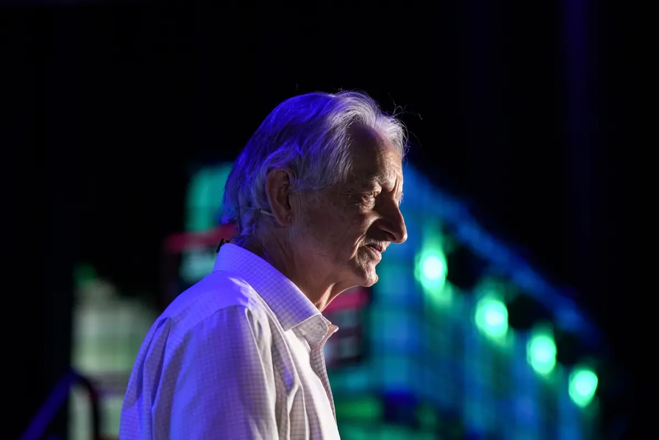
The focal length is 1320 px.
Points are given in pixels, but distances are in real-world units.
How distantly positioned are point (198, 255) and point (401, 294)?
4.18ft

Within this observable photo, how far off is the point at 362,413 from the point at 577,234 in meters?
1.64

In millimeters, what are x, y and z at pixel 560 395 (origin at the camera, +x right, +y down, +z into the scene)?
(1384, 1046, 7902)

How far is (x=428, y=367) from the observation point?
7801mm

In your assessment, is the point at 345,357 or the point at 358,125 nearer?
the point at 358,125

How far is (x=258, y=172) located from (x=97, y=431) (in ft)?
7.77

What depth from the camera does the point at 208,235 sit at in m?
8.11

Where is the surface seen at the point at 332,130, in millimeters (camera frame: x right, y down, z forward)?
(4, -127, 1888)

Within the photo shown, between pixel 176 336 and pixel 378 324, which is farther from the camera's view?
pixel 378 324

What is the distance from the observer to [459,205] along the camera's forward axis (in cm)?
793

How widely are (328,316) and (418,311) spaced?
545mm

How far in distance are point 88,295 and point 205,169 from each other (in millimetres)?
1102

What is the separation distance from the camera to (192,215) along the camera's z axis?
8.12 m

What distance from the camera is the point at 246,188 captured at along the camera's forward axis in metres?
2.00

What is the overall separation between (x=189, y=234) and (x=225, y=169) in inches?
18.3

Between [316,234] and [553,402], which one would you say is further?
[553,402]

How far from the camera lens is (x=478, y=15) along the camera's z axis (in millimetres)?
7965

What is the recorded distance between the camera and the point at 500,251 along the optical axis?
7957mm

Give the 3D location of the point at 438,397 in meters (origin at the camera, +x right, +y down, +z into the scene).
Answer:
(0.64, 1.05, 7.82)

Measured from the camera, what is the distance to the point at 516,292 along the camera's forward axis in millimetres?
8062

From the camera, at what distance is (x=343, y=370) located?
7.71m

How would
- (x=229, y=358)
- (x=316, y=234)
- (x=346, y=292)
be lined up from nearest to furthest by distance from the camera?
(x=229, y=358)
(x=316, y=234)
(x=346, y=292)

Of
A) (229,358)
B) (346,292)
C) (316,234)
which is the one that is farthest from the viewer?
(346,292)
